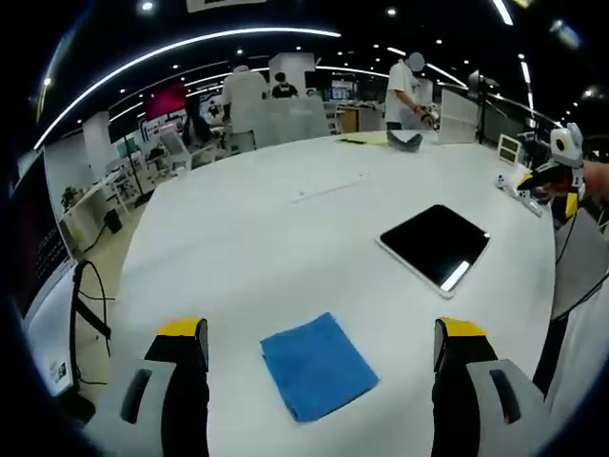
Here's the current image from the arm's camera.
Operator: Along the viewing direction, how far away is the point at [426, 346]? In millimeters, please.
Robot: The depth is 185 millimeters.
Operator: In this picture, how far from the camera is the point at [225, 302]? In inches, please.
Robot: About 10.0 inches.
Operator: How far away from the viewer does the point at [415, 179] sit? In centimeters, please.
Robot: Maybe 53.9 centimeters.
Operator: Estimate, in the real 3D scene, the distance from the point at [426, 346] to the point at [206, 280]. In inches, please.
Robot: approx 13.0 inches
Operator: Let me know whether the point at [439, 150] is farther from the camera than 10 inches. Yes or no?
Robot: Yes.
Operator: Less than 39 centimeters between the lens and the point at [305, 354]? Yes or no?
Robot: Yes.
